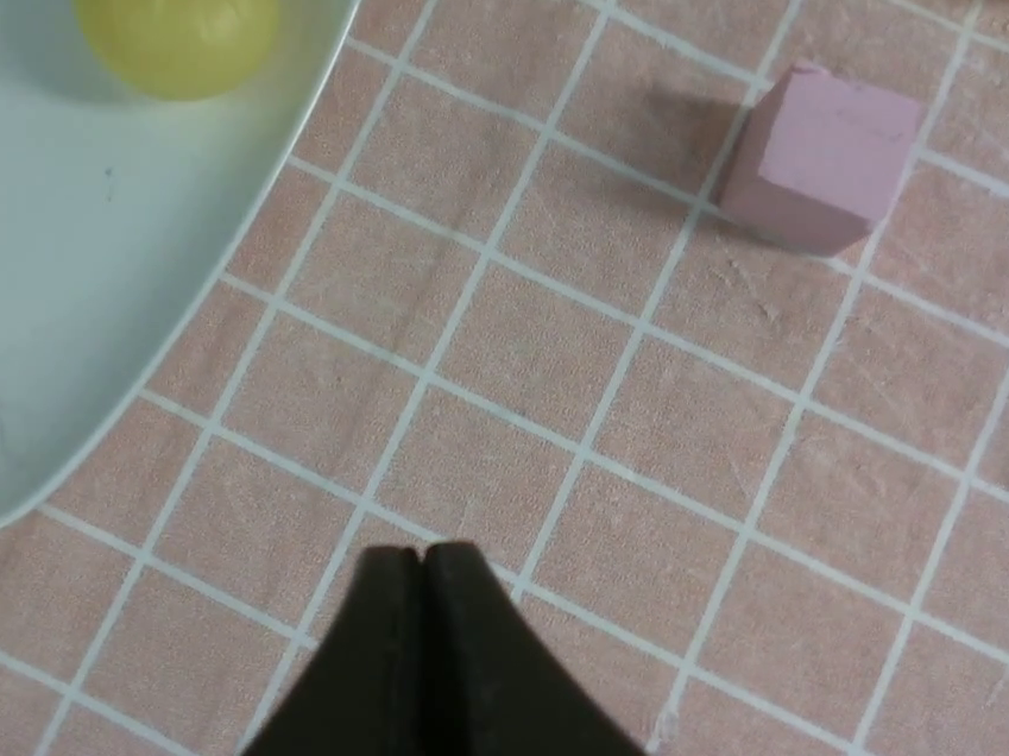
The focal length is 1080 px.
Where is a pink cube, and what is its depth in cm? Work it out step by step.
Pixel: (817, 171)
Opposite edges: (790, 245), (850, 80)
Apparent size = √((850 − 790)² + (245 − 80)²) = 176 px
Physical size ≈ 4.7 cm
Depth = focal length × physical size ÷ apparent size = 1080 × 4.7 ÷ 176 = 28.8 cm
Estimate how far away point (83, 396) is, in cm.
30.4
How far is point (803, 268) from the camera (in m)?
0.312
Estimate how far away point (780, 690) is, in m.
0.294
